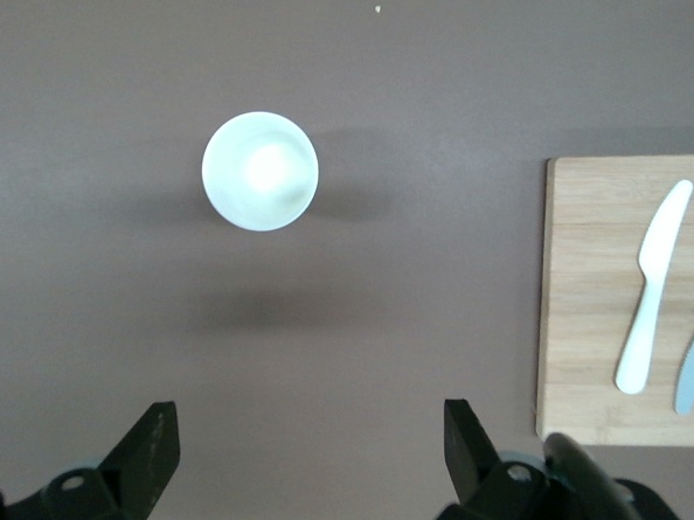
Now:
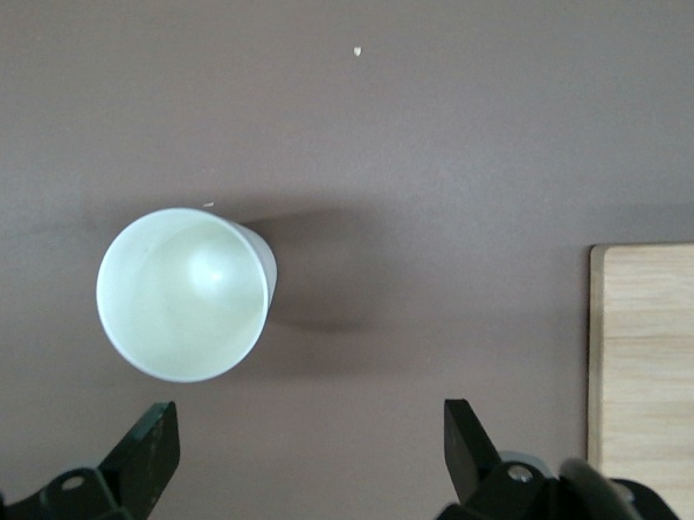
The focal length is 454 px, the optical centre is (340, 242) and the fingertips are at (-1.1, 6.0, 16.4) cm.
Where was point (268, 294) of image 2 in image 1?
[312, 186]
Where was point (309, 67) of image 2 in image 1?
[341, 20]
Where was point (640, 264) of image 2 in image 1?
[581, 170]
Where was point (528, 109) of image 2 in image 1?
[504, 55]
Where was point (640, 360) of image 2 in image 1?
[578, 241]
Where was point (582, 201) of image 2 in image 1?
[542, 125]
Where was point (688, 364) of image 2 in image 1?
[613, 243]
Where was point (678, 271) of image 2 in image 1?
[608, 175]
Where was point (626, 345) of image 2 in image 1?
[569, 230]
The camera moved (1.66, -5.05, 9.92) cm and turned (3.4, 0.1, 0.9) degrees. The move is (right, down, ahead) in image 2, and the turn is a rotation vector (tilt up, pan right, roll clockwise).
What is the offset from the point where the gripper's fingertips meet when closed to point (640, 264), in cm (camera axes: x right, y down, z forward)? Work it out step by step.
In image 1: (581, 170)
Lens distortion: small
Corrected for the turn = (581, 170) rotated by (-3.4, -0.1, -0.9) degrees = (577, 194)
Disparity in y = 194 - 264 = -70 px
Pixels from centre = 194 - 242 = -48 px
Depth = (focal length × move down - pixels from centre × move ahead) / disparity = (454 × (-5.05) - (-48) × 9.92) / (-70) = (-2292.7 - (-476.16)) / (-70) = -1816.54 / (-70) = 26.0 cm
Right of the camera ≈ 17.5 cm
Down from the camera ≈ 1.3 cm
Offset = (right, down, depth) - fingertips = (17.5, 1.3, 26.0) - (-1.1, 6.0, 16.4) = (18.6, -4.7, 9.6) cm
Is that point where the fingertips would close? no
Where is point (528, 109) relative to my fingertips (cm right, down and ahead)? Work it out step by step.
In image 1: (504, 55)
Lens distortion: small
Corrected for the turn = (504, 55) rotated by (-3.4, -0.1, -0.9) degrees = (497, 83)
Disparity in x = 497 - 528 = -31 px
Pixels from centre = 497 - 340 = 157 px
Depth = (focal length × move right - pixels from centre × move ahead) / disparity = (454 × 1.66 - 157 × 9.92) / (-31) = (753.64 - 1557.44) / (-31) = -803.8 / (-31) = 25.9 cm
Right of the camera ≈ 10.9 cm
Down from the camera ≈ -7.7 cm
Offset = (right, down, depth) - fingertips = (10.9, -7.7, 25.9) - (-1.1, 6.0, 16.4) = (12.0, -13.7, 9.5) cm
Is that point where the fingertips would close? no
